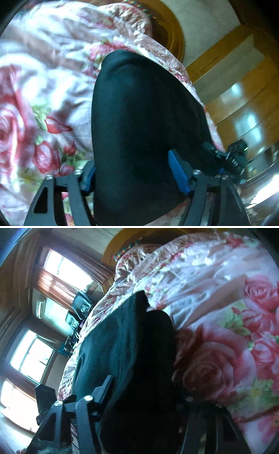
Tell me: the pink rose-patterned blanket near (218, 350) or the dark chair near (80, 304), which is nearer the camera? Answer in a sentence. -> Between the pink rose-patterned blanket near (218, 350) and the dark chair near (80, 304), the one more in the foreground is the pink rose-patterned blanket.
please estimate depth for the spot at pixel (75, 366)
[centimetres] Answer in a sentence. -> The camera sees the spot at pixel (75, 366) at a depth of 45.3 centimeters.
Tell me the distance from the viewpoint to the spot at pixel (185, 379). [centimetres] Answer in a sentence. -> The spot at pixel (185, 379) is at a depth of 10.1 centimeters.
